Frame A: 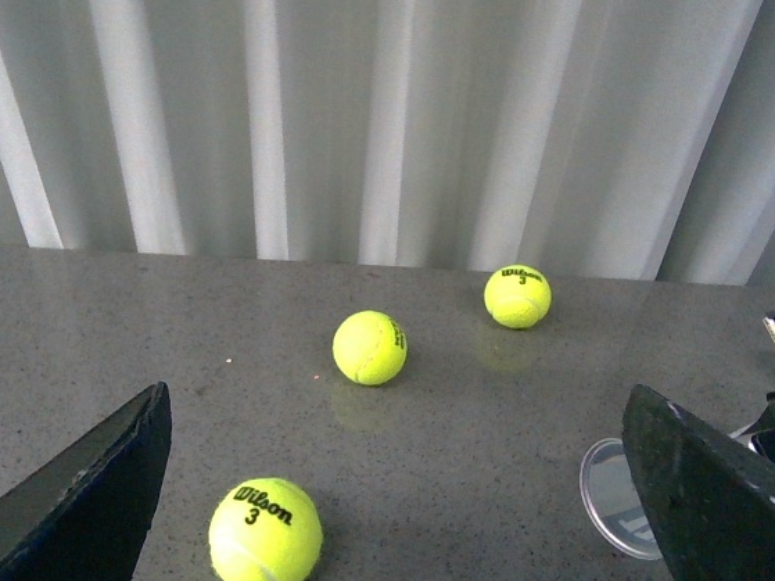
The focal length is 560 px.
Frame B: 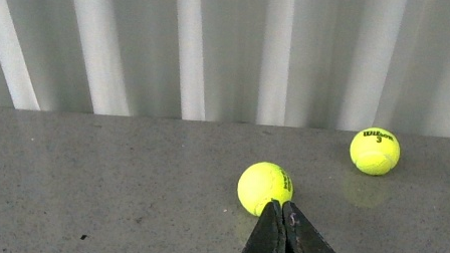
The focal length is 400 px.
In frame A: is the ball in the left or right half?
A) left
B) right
A
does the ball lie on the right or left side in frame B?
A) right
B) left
A
